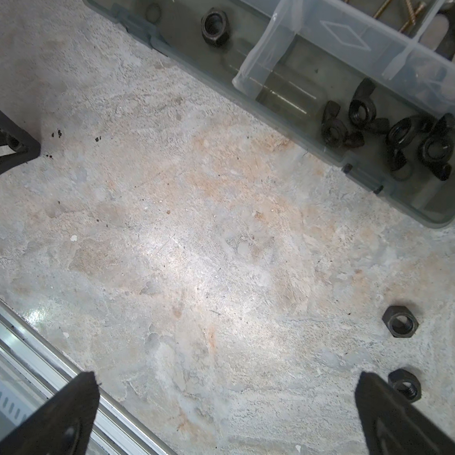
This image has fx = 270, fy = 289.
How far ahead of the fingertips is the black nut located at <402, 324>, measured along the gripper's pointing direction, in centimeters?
roughly 9.9 cm

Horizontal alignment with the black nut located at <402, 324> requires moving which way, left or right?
right

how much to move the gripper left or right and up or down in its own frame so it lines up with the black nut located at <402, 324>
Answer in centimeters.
right: 14.6 cm; down: 6.8 cm

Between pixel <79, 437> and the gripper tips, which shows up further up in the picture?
the gripper tips

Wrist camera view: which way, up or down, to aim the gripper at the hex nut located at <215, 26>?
up

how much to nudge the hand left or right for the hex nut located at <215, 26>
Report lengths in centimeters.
left: 0.5 cm

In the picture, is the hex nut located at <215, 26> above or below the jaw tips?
above

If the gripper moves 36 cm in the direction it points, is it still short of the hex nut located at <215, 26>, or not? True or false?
false

